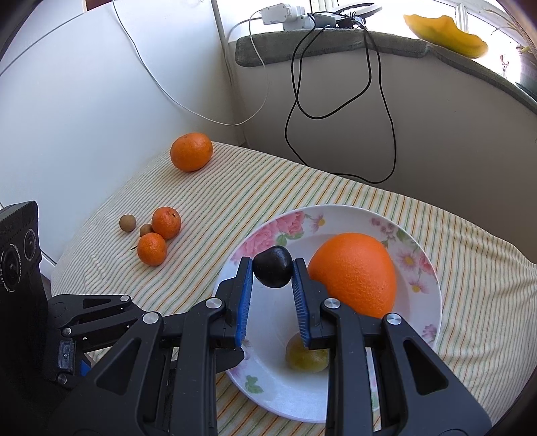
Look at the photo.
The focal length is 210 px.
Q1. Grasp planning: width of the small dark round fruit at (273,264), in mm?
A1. 23 mm

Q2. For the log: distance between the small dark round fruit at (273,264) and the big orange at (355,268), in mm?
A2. 46 mm

